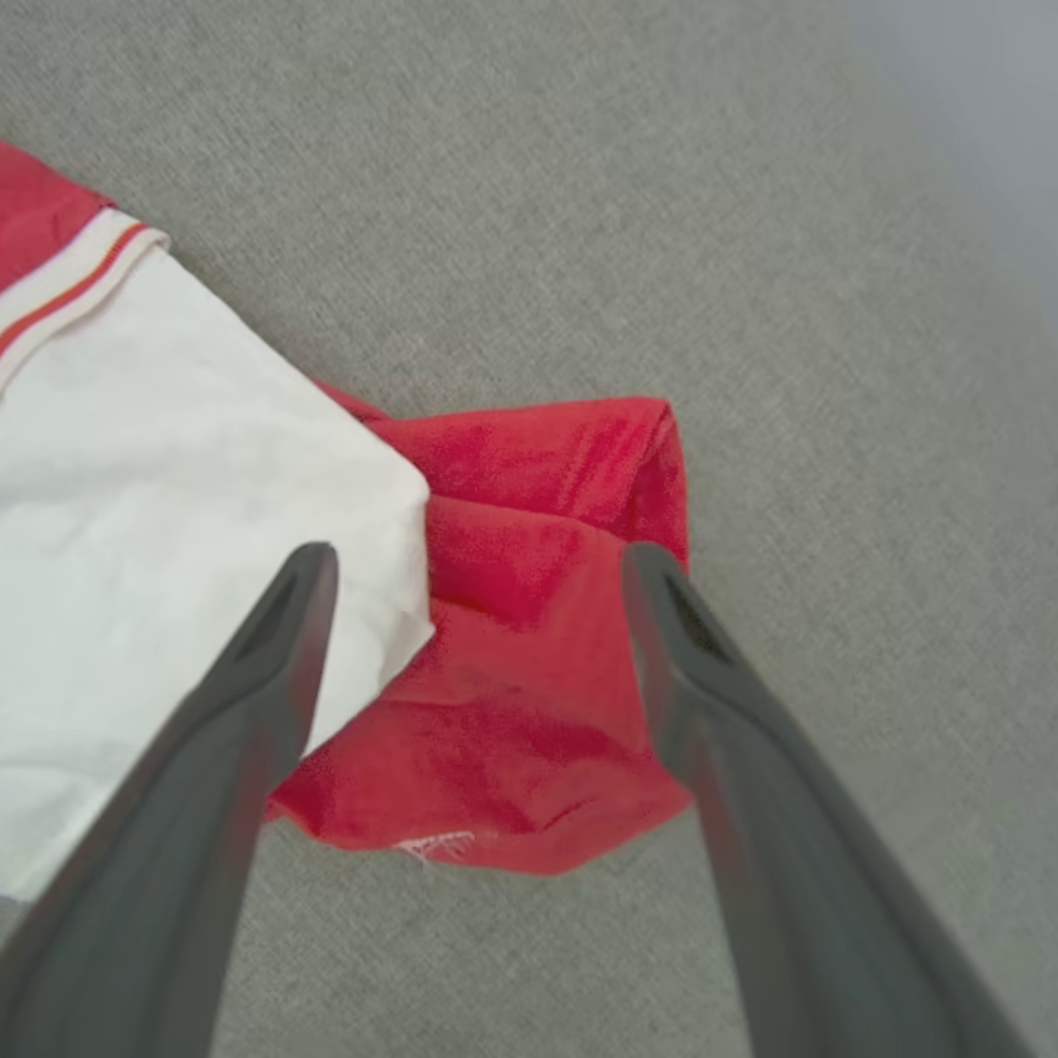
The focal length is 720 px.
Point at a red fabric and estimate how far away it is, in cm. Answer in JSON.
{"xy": [491, 766], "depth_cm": 18.4}
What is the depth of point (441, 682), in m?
0.169
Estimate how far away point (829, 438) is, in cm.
23.6
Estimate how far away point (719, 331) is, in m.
0.230
